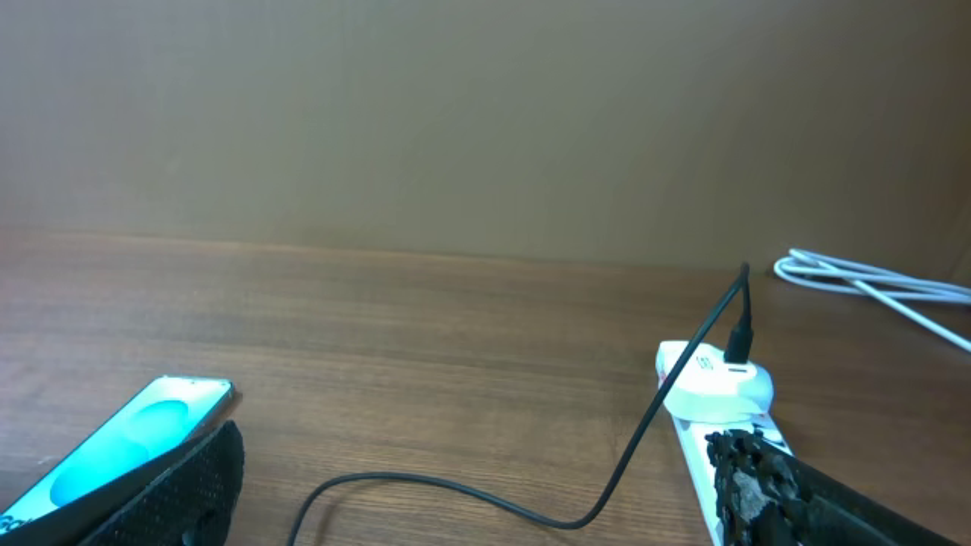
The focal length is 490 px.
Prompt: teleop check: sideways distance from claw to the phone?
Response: Left: 225 mm.

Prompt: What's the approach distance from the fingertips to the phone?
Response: 213 mm.

